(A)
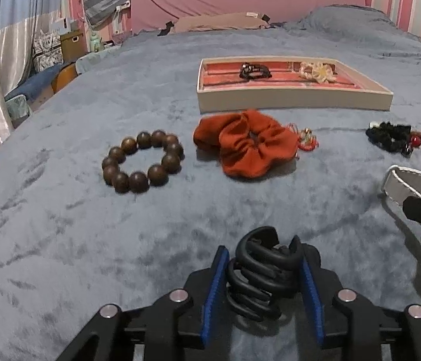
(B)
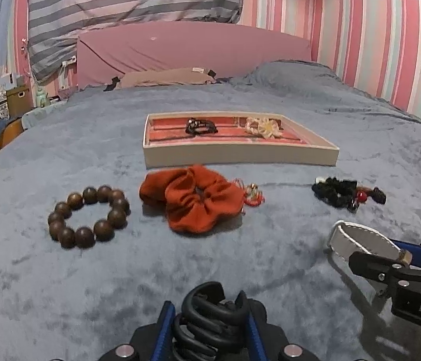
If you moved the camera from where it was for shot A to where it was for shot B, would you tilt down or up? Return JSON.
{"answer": "up"}

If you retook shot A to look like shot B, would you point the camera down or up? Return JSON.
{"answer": "up"}

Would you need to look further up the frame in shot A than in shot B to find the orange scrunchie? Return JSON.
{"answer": "yes"}

